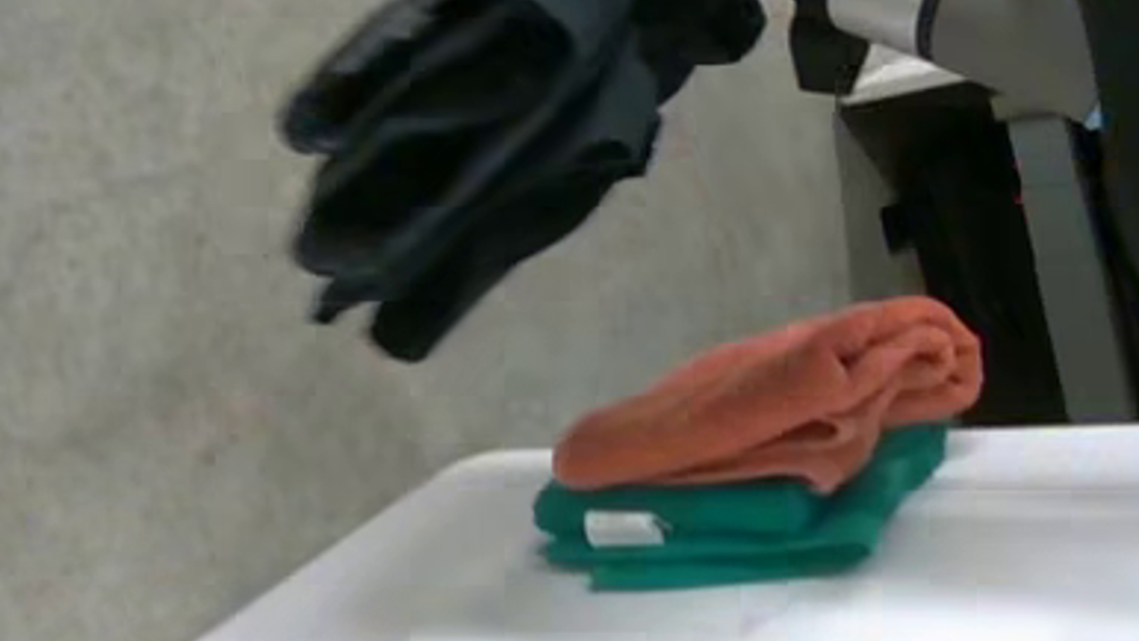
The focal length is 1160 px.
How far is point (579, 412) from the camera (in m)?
1.154
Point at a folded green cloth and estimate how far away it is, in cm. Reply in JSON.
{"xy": [733, 524], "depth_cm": 63.3}
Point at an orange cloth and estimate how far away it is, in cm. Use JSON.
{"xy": [792, 382], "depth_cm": 60.9}
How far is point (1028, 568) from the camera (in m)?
0.571
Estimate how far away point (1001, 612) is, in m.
0.540
